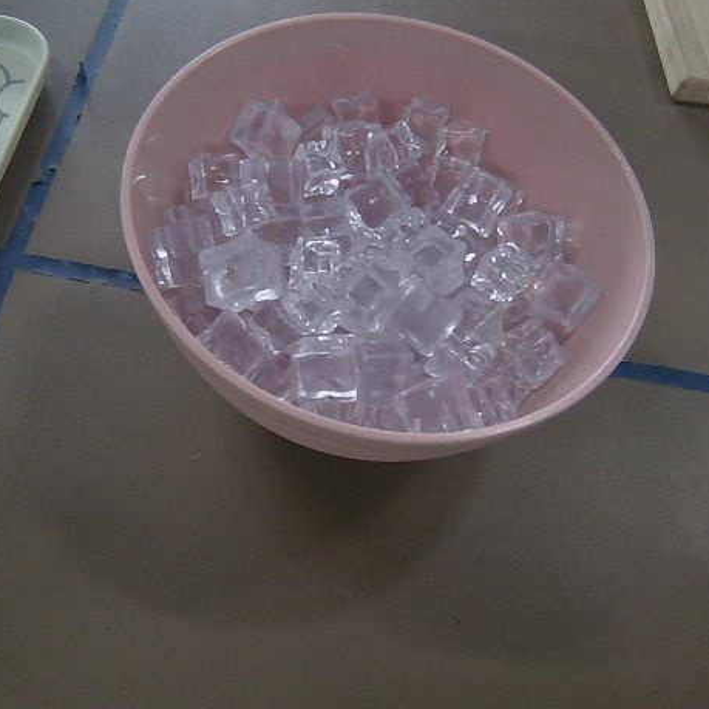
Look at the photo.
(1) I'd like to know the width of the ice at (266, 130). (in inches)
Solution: Approximately 1.2 inches.
